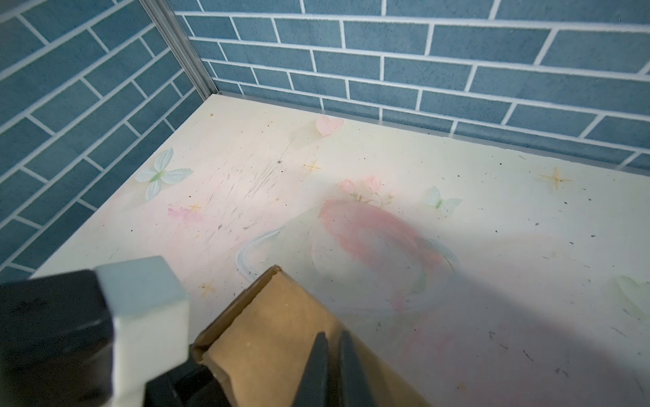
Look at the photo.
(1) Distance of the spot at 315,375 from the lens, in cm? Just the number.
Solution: 7.1
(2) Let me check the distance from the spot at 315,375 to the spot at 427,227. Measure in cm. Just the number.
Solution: 25.6
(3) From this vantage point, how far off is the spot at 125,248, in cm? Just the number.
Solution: 35.2
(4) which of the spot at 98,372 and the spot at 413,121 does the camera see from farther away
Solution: spot at 413,121
